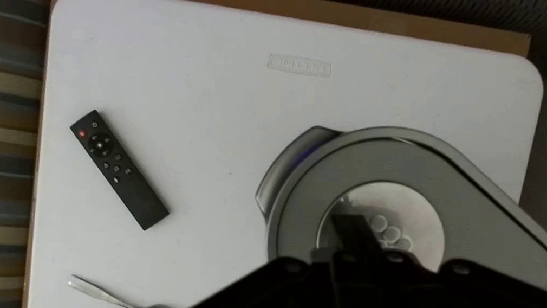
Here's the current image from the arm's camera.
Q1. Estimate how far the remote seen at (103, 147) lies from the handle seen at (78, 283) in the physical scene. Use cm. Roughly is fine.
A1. 18 cm

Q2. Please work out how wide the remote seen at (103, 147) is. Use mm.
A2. 39 mm

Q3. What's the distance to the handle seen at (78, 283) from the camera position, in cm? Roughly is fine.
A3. 51 cm

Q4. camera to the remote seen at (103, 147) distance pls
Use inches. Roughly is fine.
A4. 19 in

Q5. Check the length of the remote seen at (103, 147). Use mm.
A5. 151 mm

